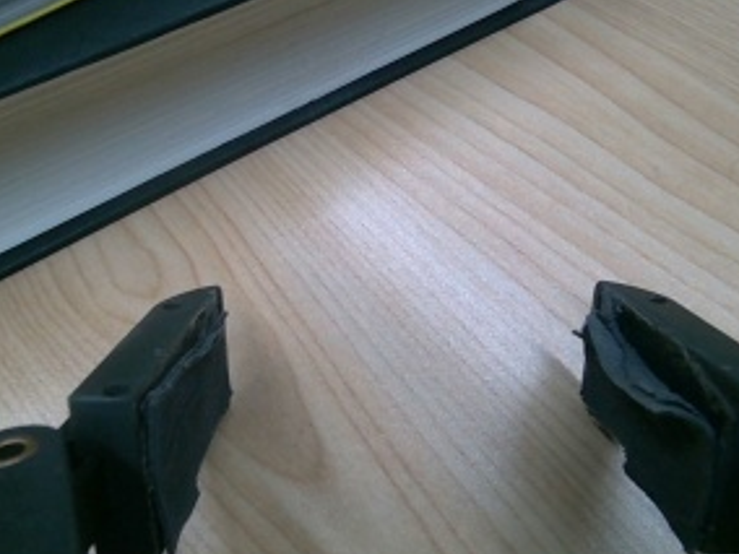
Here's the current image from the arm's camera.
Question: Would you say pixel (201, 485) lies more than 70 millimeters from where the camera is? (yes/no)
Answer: Yes.

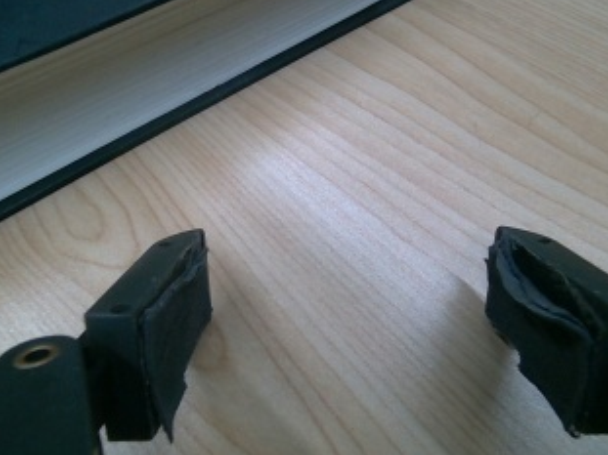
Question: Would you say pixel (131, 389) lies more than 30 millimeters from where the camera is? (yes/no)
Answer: Yes.

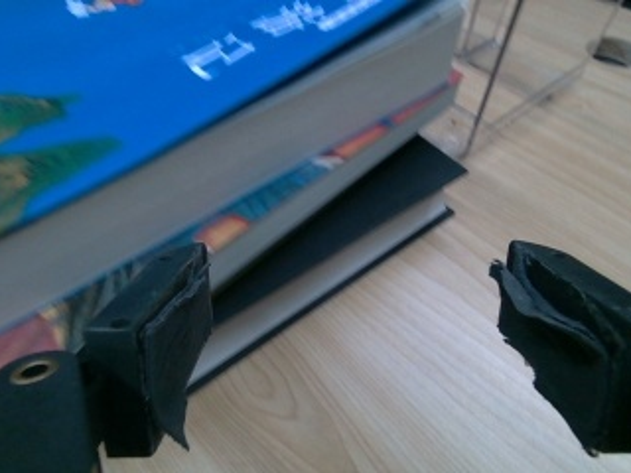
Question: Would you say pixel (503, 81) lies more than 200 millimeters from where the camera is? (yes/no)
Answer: Yes.

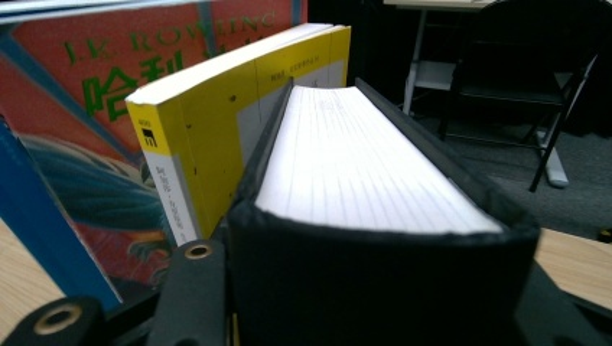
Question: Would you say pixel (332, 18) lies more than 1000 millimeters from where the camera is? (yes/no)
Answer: Yes.

